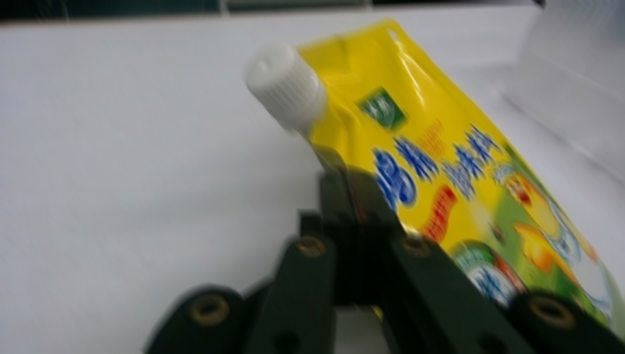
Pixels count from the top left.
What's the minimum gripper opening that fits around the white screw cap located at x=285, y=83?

0.022m

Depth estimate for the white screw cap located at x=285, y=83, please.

0.108m

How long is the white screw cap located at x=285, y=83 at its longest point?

0.033m

